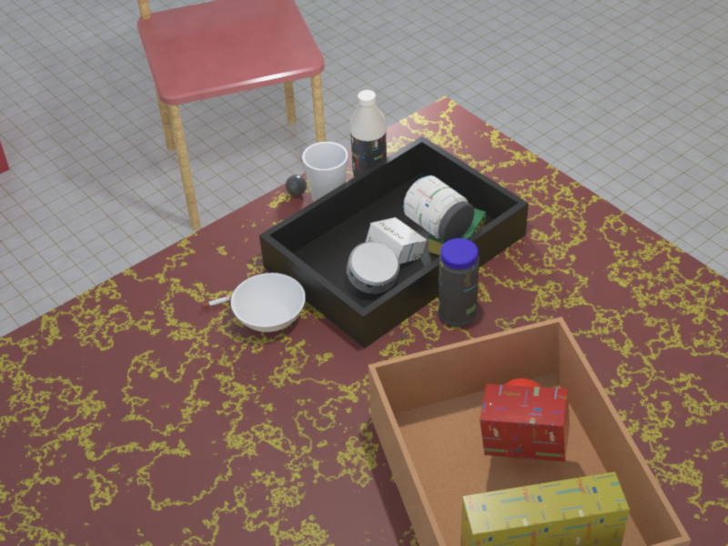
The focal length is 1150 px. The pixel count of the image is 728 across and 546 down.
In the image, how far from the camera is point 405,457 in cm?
153.6

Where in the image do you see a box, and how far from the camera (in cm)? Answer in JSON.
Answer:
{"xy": [398, 238], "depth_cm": 193.2}

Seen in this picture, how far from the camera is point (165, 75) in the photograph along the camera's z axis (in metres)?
2.976

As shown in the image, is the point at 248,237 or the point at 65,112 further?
the point at 65,112

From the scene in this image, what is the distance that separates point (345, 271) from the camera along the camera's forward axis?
6.422ft

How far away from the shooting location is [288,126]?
3.554m

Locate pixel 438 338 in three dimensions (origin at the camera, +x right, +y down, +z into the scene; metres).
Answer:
(0.119, 0.104, 1.846)

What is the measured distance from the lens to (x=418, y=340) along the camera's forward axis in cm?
184.3

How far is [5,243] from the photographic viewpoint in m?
3.222

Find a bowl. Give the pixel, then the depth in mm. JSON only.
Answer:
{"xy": [267, 301], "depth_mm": 1911}

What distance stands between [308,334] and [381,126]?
0.414 meters

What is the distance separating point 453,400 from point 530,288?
0.277 metres

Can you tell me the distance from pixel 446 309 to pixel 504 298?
122 millimetres

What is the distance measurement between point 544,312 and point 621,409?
0.223 m

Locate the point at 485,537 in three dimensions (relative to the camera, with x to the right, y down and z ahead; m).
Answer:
(0.150, 0.325, 1.416)

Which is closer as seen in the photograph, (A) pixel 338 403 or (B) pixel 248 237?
(A) pixel 338 403

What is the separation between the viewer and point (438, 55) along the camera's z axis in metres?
3.801

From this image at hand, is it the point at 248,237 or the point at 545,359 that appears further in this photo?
the point at 248,237

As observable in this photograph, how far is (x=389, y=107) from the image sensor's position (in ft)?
11.827
